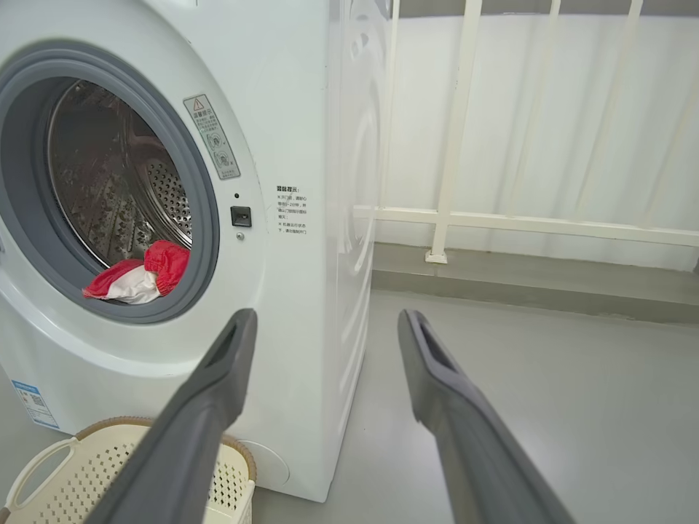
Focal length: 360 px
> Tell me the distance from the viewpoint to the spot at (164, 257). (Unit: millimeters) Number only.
473
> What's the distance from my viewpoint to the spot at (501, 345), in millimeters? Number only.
936
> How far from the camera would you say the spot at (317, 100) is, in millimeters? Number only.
288
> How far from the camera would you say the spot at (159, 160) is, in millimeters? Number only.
686
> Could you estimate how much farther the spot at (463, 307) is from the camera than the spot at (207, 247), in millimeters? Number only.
720
